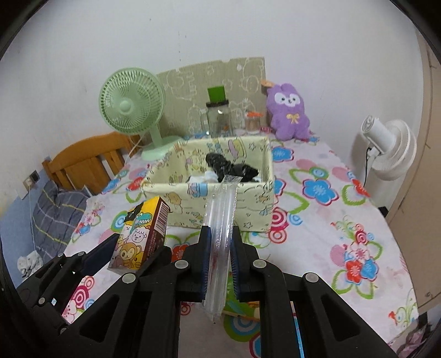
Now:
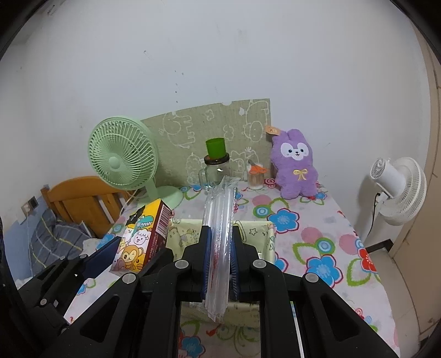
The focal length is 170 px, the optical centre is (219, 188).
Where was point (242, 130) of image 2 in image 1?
[239, 83]
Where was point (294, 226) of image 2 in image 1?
[289, 157]
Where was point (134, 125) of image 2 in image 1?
[145, 73]
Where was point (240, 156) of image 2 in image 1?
[238, 106]
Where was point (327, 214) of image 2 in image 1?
[320, 152]
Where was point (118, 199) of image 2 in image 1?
[121, 156]
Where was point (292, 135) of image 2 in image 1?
[285, 87]
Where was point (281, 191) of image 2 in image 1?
[276, 133]
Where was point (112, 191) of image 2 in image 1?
[116, 147]
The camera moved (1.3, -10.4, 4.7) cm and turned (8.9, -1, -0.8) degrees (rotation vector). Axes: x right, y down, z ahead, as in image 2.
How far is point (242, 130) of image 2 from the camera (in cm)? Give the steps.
In image 1: (239, 83)
Lens distortion: too large to triangulate
Estimated depth: about 53.9 cm
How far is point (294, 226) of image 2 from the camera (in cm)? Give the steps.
In image 1: (289, 157)
Lens distortion: too large to triangulate
Estimated depth: about 37.5 cm
